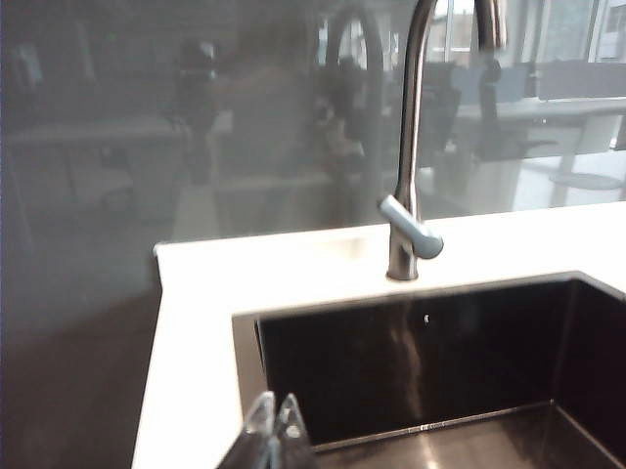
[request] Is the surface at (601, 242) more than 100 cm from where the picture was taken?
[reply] no
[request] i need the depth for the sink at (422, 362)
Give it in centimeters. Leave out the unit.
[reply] 59.0
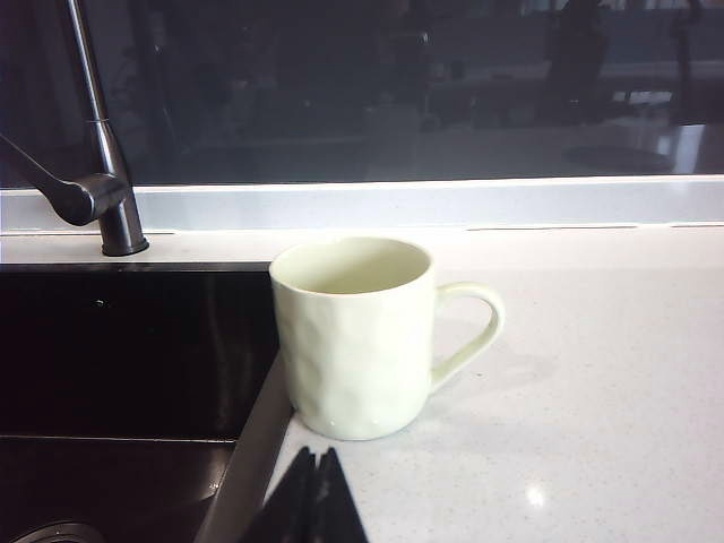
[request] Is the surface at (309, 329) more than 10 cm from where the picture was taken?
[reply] yes
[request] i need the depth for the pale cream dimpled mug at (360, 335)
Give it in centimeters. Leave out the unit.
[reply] 25.6
